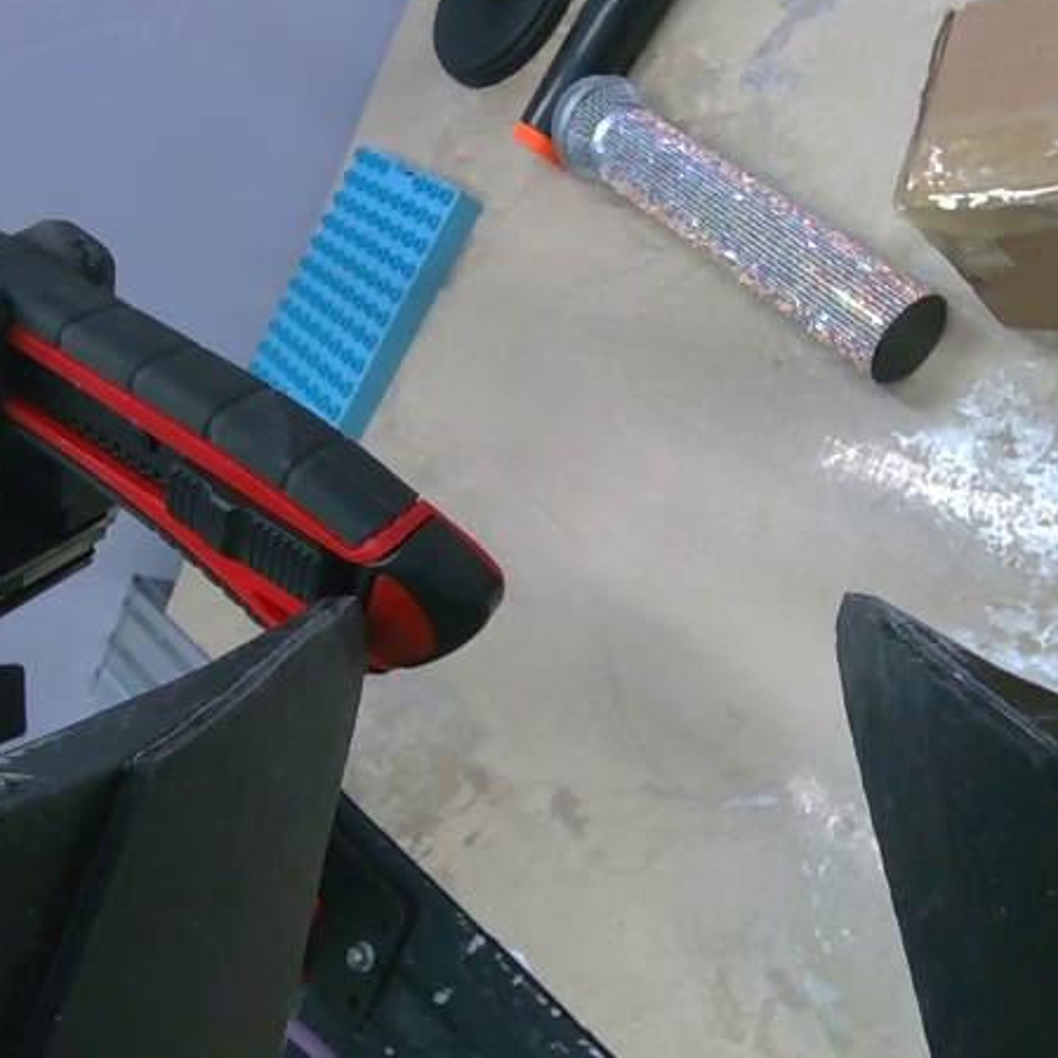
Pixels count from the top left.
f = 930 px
### Scanning this photo from top to bottom, which of the glittery cylinder at column 816, row 274 or the red-and-black utility knife at column 267, row 498 do you reach last? Answer in JSON.
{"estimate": "the red-and-black utility knife"}

### Would the glittery cylinder at column 816, row 274 need a longer hook than the red-and-black utility knife at column 267, row 498 to pull it in to the camera? Answer in JSON.
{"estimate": "yes"}

### Starting your eye at the red-and-black utility knife at column 267, row 498 in the image and moving it to the glittery cylinder at column 816, row 274, does your gaze move left or right? Answer in JSON.
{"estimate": "right"}

### If this image were projected onto a thin translucent screen, which side of the glittery cylinder at column 816, row 274 would the red-and-black utility knife at column 267, row 498 seem to be on, left or right, to someone standing behind the screen? Answer in JSON.
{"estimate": "right"}

